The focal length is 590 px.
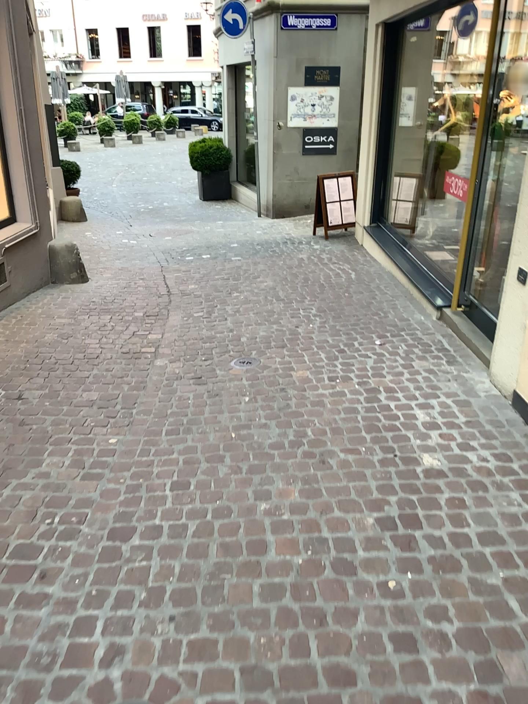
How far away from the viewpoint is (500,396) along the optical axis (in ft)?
11.0

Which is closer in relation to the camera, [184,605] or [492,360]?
[184,605]

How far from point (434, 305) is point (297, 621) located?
137 inches

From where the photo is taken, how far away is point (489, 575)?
201 centimetres

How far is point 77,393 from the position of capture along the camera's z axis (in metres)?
3.51

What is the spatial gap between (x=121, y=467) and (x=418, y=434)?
1467mm

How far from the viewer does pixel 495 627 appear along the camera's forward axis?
181cm

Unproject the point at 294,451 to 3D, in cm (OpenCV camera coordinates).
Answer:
(15, 52, 285)

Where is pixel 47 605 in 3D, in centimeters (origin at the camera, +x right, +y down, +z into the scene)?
(-72, 86, 194)

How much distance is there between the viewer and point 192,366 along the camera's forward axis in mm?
3932

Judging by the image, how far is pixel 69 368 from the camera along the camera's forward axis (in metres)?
3.87

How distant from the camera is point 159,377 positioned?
3758 millimetres

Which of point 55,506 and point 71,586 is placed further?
point 55,506

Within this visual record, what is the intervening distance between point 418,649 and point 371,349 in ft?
8.33

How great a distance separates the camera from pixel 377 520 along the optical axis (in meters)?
2.32

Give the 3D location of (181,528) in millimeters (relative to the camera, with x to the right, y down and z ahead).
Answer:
(-320, 724, 2307)

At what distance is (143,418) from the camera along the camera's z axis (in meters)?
3.22

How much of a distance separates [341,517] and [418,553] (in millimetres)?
336

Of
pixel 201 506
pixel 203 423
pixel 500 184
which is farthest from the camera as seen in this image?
pixel 500 184

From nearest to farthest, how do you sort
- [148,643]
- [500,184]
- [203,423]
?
[148,643] → [203,423] → [500,184]

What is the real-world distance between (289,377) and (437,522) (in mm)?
1592

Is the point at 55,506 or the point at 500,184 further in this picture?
the point at 500,184

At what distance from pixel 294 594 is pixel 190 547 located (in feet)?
1.49
